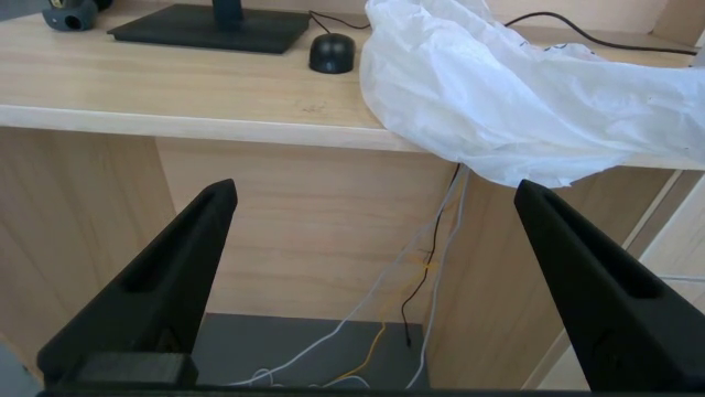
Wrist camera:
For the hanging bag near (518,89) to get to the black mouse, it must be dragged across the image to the left.
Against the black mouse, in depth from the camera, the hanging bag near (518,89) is closer.
